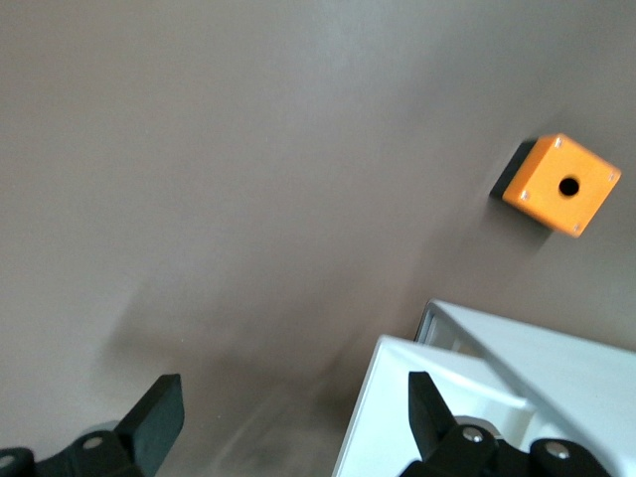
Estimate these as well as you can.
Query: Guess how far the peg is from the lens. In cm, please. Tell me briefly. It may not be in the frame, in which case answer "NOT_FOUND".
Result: NOT_FOUND
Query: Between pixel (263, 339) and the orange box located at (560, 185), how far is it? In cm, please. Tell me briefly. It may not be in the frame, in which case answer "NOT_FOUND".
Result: About 36.6 centimetres.
